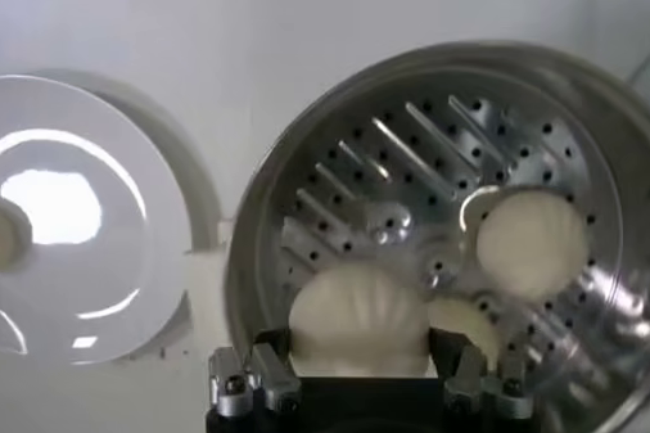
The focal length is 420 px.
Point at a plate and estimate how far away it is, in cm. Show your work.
Pixel: (31, 145)
Edge pixels: (57, 82), (57, 361)
Size in the image = 361 - 82 = 279 px
True size ≈ 32.1 cm
Distance from the camera = focal length × true size / size in the image = 420 × 32.1 / 279 = 48.3 cm
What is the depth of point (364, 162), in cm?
30.9
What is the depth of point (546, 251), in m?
0.279
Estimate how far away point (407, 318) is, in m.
0.220
